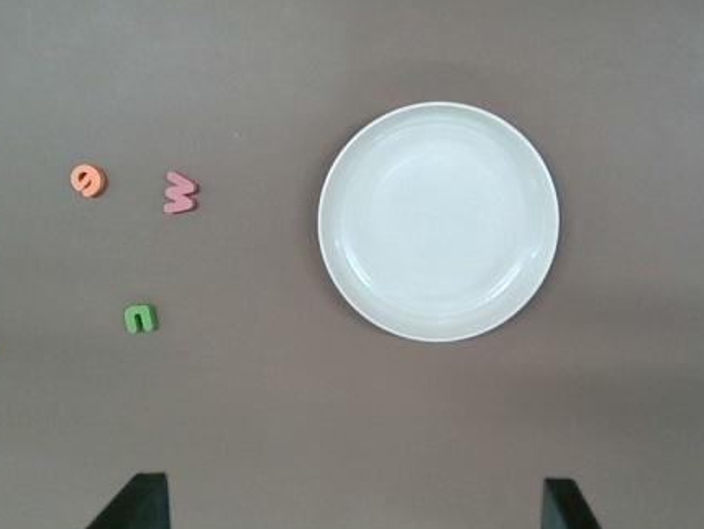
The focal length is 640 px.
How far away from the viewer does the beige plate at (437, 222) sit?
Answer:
Approximately 53.8 cm.
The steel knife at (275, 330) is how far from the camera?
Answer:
There isn't a steel knife in this view.
